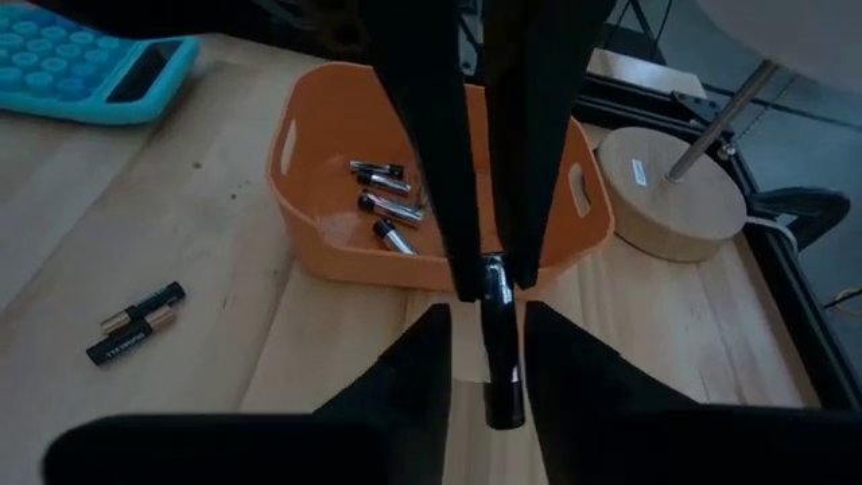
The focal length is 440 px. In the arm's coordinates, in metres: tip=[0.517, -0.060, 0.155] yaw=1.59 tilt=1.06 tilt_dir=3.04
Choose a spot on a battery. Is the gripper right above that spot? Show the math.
Battery: at (494, 274)
Going straight down, the gripper lands at: (475, 319)
Error right in the picture: about 0.001 m
Error up in the picture: about 0.006 m
Picture right, in the arm's axes = (cos(yaw), sin(yaw)) = (cos(1.59), sin(1.59)) = (-0.019, 1.000)
Picture up, in the arm's axes = (-sin(yaw), cos(yaw)) = (-1.000, -0.019)
Move = error right * picture right + error up * picture up = 0.001 * (-0.019, 1.000) + 0.006 * (-1.000, -0.019) = (-0.006, 0.001) m
Goal = tip + move = (0.517, -0.060) + (-0.006, 0.001) = (0.511, -0.059) m
Distance to move = sqrt((-0.006)^2 + 0.001^2) = 0.006 m
Lined up (within 0.02 m)? 0.006 < 0.02, so yes
